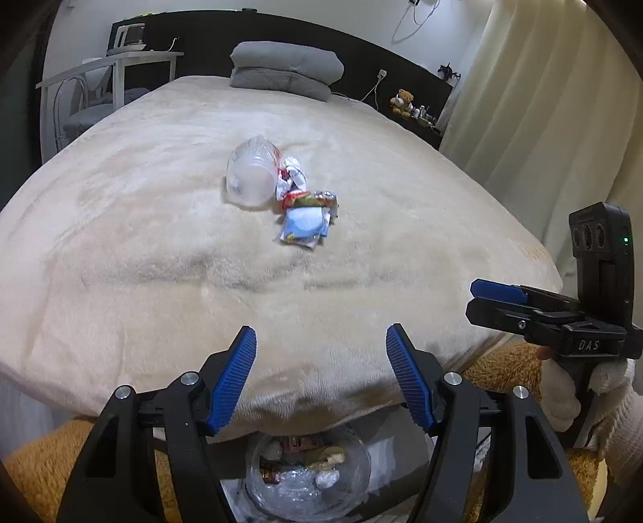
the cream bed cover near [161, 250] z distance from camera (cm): 19.1
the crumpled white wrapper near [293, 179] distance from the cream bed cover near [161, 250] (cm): 17.1
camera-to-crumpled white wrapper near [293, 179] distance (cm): 28.3
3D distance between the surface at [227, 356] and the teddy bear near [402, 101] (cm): 232.0
